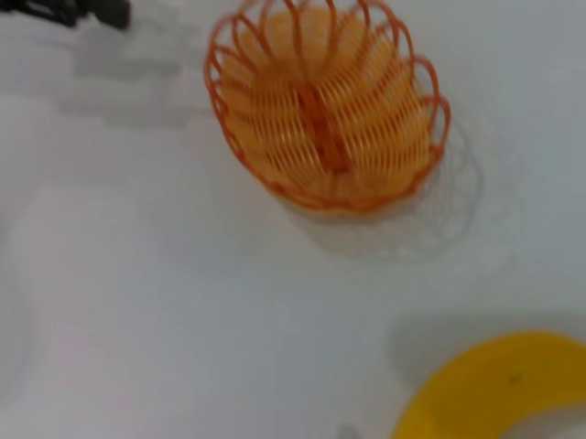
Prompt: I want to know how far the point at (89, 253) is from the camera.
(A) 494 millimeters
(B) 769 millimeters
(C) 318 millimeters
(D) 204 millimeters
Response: (C)

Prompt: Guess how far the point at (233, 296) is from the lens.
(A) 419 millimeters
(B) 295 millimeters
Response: (B)

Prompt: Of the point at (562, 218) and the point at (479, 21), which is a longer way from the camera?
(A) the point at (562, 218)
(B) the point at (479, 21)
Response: (B)

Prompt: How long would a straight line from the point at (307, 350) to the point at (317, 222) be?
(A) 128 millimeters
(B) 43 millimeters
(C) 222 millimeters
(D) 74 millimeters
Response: (D)

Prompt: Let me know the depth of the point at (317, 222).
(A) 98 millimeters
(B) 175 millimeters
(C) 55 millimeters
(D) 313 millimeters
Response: (D)

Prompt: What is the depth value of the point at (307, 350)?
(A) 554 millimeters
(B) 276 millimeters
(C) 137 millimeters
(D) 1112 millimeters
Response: (B)

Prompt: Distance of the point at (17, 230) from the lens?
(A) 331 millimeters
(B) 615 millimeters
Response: (A)

